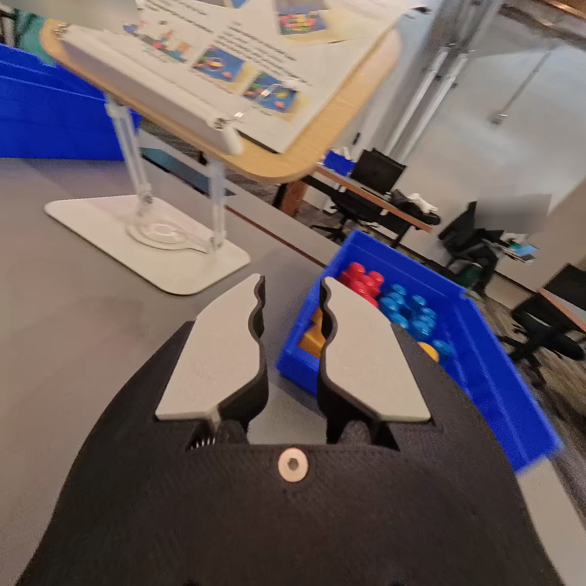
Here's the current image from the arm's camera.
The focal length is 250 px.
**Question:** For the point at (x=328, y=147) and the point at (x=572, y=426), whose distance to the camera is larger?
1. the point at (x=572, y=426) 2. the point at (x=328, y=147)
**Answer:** 1.

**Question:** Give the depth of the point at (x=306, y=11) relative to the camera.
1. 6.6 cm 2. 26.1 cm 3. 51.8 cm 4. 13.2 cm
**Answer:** 2.

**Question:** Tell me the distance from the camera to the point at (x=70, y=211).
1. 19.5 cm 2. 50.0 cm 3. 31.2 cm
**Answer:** 3.

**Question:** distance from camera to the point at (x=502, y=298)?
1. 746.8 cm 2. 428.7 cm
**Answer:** 2.

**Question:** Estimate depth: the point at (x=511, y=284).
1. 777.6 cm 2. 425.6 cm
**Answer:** 2.

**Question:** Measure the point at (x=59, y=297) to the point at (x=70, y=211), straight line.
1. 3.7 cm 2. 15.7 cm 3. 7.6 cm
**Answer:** 2.

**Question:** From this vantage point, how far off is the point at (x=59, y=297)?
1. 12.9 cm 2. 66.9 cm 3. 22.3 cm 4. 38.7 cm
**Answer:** 3.

